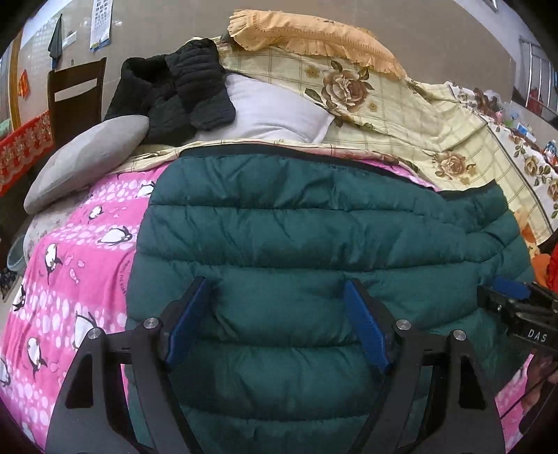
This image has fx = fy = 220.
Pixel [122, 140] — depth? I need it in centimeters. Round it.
39 centimeters

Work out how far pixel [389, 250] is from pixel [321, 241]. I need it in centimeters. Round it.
4 centimeters

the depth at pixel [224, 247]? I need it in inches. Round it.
5 inches

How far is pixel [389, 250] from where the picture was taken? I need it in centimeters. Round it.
12 centimeters

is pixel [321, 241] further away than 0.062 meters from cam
Yes

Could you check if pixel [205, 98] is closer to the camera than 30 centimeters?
No

